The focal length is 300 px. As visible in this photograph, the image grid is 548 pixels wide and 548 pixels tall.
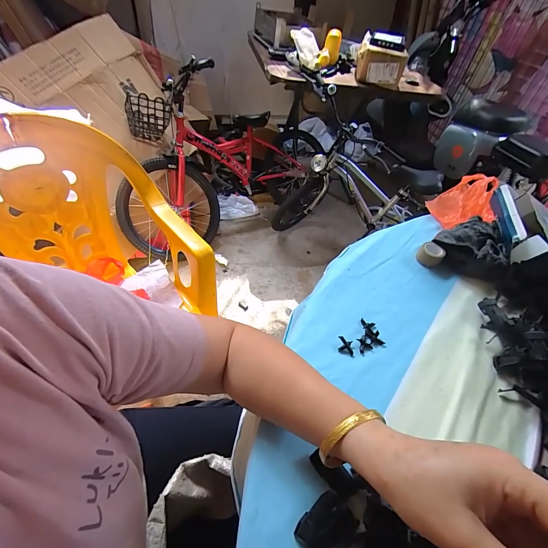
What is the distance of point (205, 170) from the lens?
5.248 feet

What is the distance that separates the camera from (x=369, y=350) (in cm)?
37.7

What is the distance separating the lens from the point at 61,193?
0.812 meters

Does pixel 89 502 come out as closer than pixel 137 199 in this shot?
Yes

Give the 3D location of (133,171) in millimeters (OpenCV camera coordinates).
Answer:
(-411, -301, 865)

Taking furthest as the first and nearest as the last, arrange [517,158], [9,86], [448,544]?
[517,158] → [9,86] → [448,544]

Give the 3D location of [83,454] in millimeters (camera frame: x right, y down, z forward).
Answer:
(-127, 120, 196)

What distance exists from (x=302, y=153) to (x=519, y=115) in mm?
1492

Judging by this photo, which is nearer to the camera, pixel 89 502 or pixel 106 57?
pixel 89 502

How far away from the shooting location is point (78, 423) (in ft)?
0.628

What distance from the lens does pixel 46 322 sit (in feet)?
0.585

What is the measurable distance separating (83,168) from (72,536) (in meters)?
0.877

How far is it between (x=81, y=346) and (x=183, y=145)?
1.594 m

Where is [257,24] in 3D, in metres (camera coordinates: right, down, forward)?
(-0.116, -1.737, 2.058)

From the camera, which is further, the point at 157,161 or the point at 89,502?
the point at 157,161

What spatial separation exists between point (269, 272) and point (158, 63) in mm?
1572

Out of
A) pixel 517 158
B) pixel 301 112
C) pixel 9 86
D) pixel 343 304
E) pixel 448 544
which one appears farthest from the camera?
pixel 301 112

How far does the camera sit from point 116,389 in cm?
22.1

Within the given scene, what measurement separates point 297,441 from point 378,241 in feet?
1.197

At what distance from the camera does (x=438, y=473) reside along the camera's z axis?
16.7 centimetres

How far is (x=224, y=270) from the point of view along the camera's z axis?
62.00 inches

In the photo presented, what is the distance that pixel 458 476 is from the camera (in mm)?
164

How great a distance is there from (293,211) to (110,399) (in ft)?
5.565
